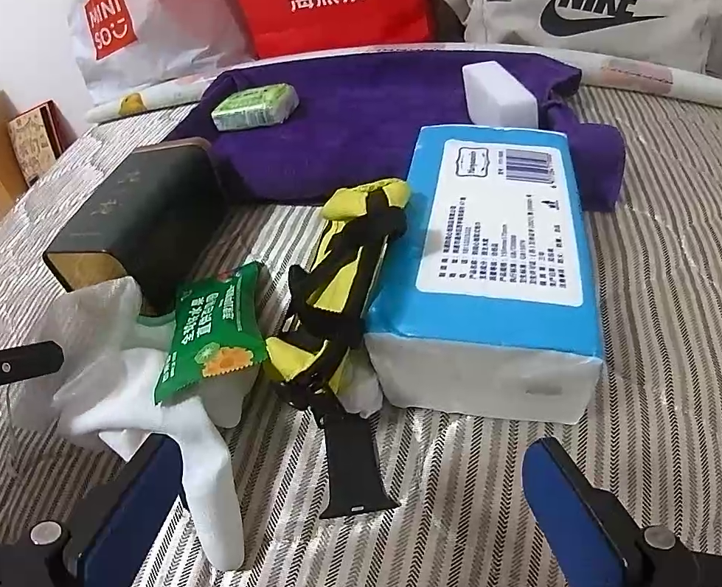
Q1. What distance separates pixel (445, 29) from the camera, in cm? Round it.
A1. 50 cm

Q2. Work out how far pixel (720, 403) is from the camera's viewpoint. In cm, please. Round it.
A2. 17 cm

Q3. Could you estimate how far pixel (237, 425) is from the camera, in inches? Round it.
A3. 8 in

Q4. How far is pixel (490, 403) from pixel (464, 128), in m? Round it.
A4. 0.16 m

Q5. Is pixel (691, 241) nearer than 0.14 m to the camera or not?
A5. no

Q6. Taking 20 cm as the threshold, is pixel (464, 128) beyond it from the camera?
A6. yes

